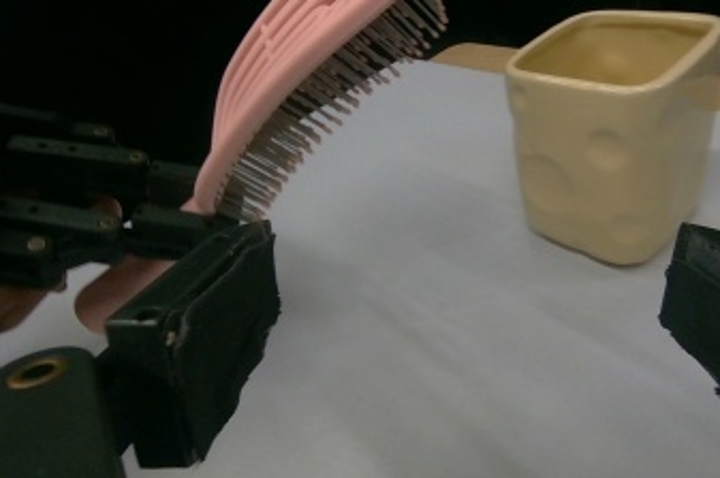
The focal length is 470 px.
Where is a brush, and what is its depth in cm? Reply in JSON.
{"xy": [351, 20], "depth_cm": 12.9}
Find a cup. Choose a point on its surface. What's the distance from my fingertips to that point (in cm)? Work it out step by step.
Where the fingertips would meet: pixel (459, 248), depth: about 11.2 cm
Cup: pixel (650, 60), depth: about 25.0 cm
Forward = object depth - fingertip depth = 25.0 - 11.2 = 13.8 cm
Right of the fingertips: about 11.5 cm
Down from the fingertips: about -9.4 cm
Distance = sqrt(forward^2 + right^2 + down^2) = sqrt(13.8^2 + 11.5^2 + (-9.4)^2) = 20.3 cm
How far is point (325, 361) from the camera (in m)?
0.261
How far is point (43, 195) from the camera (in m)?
0.195
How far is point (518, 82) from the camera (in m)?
0.223
